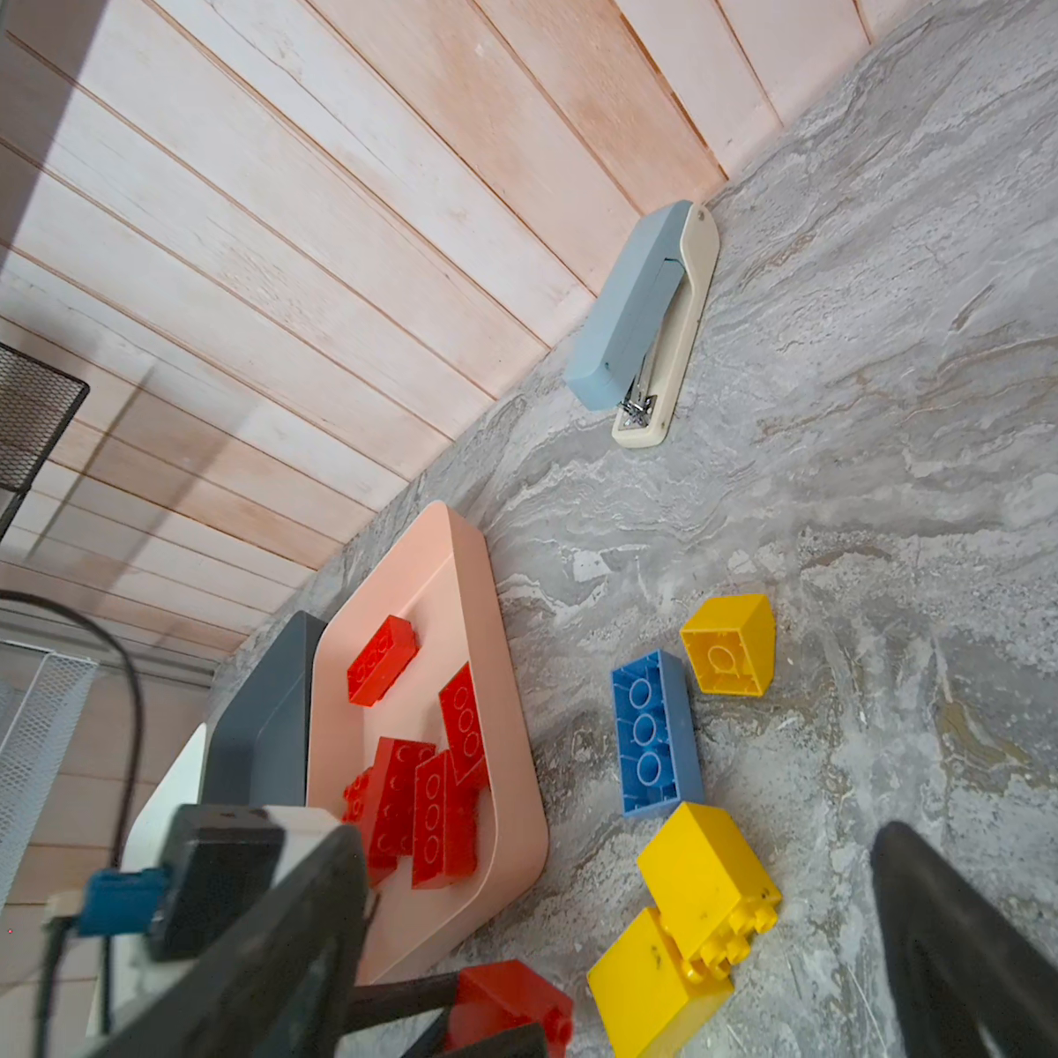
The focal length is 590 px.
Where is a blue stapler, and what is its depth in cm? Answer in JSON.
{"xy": [631, 354], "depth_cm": 34.5}
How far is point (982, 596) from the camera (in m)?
0.22
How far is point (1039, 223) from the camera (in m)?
0.26
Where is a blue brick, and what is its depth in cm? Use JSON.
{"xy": [649, 685], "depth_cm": 28.8}
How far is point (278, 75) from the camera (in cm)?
38.7
